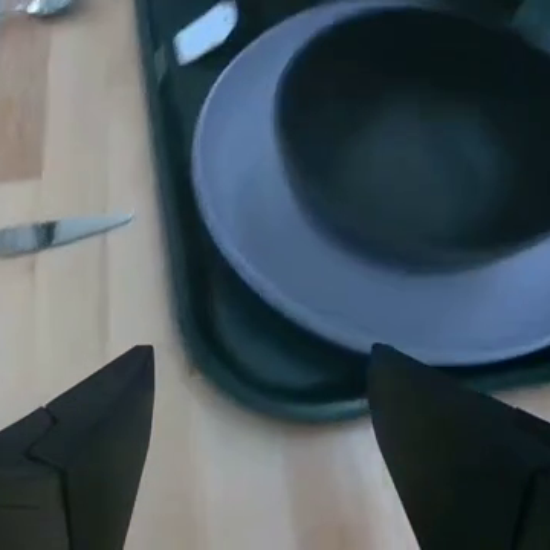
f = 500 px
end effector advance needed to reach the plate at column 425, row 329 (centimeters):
14.0
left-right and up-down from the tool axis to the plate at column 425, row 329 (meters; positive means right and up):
[+0.101, -0.061]
